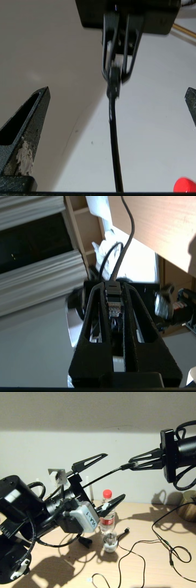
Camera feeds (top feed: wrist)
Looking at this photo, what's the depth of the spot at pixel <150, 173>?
It's roughly 42 cm from the lens.
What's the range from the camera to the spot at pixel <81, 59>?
About 48 cm.
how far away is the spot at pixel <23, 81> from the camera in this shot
44 cm from the camera.
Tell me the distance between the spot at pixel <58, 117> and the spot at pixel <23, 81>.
13 cm or so.
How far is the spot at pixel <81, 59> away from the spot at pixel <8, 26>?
I'd say 22 cm.
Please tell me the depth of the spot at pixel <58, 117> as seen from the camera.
The depth is 42 cm.
